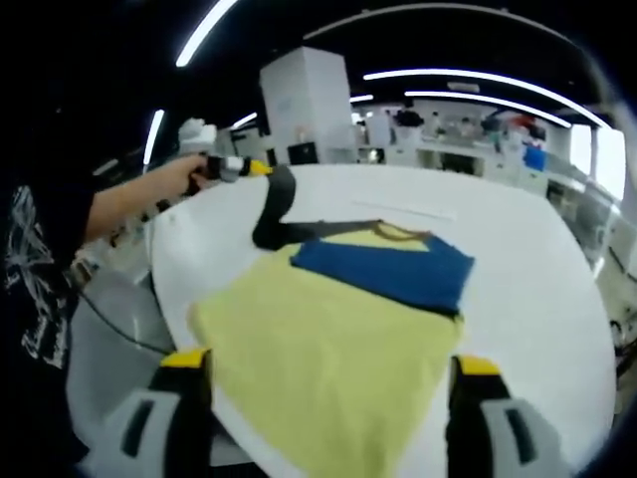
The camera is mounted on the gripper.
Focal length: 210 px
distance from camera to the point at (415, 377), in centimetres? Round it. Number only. 18
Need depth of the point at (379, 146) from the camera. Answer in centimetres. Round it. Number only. 224
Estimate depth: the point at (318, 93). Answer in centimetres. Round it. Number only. 225
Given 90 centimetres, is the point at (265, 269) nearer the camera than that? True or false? True
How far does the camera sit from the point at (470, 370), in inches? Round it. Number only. 3
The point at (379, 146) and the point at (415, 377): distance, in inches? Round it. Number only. 102
